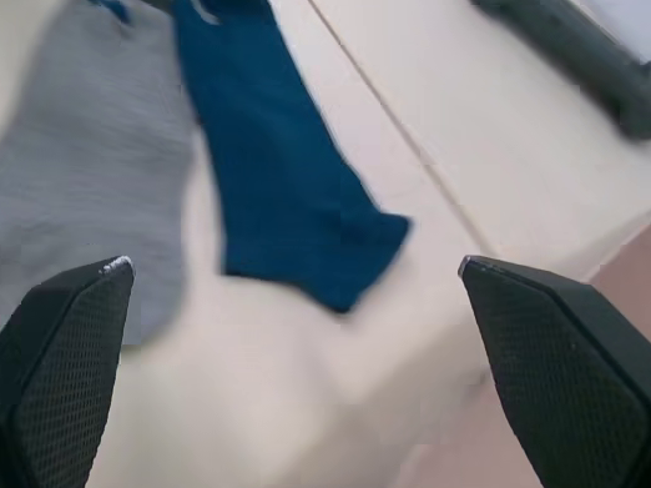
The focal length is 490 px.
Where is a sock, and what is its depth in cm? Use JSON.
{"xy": [306, 227], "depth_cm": 22.7}
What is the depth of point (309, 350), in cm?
20.2
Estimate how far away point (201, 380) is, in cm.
17.9
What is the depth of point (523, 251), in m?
0.281
